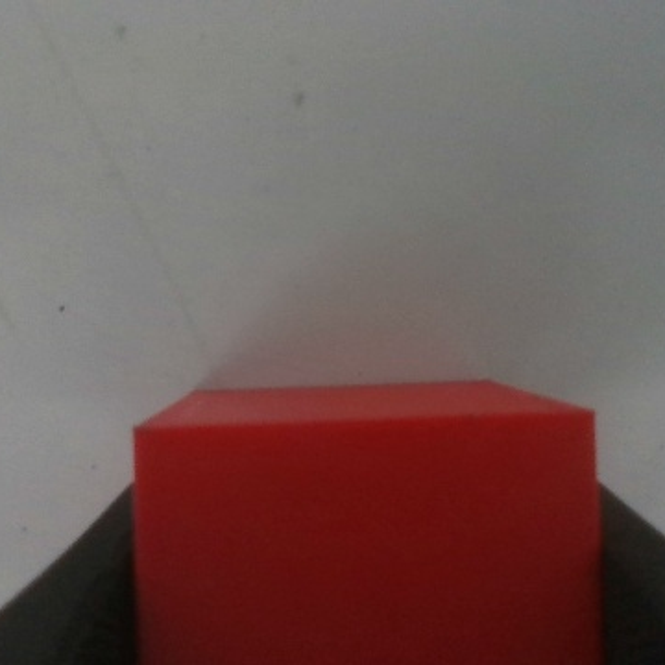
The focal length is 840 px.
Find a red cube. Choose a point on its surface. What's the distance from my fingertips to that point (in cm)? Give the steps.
Where the fingertips would meet: at (357, 550), depth ~ 11.9 cm
Red cube: at (368, 518), depth ~ 9.4 cm
Forward = object depth - fingertip depth = 9.4 - 11.9 = -2.5 cm
Right of the fingertips ~ 0.0 cm
Down from the fingertips ~ -1.0 cm
Distance = sqrt(forward**2 + right**2 + down**2) = sqrt((-2.5)**2 + 0.0**2 + (-1.0)**2) = 2.7 cm
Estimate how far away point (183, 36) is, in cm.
14.1
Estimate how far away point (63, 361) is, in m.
0.140
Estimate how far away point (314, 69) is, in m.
0.147
